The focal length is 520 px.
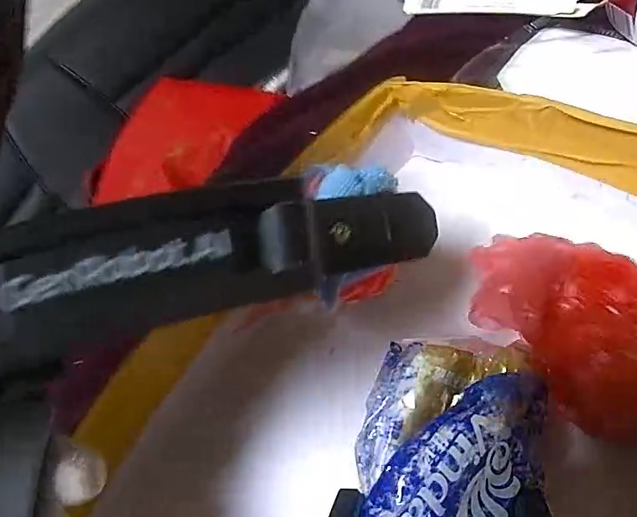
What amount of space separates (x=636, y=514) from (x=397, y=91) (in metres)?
0.180

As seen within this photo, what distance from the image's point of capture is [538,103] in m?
0.167

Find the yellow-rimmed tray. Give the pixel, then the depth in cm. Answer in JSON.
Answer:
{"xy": [619, 137], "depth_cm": 14.7}

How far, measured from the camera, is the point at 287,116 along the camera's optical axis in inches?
11.69

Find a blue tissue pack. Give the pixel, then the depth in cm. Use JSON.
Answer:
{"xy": [452, 467], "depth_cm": 9.4}

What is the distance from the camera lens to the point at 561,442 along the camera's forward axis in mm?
128

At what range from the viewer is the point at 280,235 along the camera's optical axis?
0.084 meters

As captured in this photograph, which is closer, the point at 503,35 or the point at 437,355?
the point at 437,355

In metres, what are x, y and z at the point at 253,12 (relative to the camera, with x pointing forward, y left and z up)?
(1.010, 0.161, 0.524)

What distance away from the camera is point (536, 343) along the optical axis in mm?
129

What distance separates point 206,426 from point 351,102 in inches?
7.22

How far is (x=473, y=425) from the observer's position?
3.87 inches

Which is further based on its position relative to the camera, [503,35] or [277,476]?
[503,35]

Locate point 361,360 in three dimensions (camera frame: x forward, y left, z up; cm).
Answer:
(17.8, -1.5, -3.6)

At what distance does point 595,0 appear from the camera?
0.769ft

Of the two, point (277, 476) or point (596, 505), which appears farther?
point (277, 476)

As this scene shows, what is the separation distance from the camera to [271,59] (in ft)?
3.345

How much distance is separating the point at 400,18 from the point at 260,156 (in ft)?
1.932

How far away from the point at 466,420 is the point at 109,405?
13.5 cm
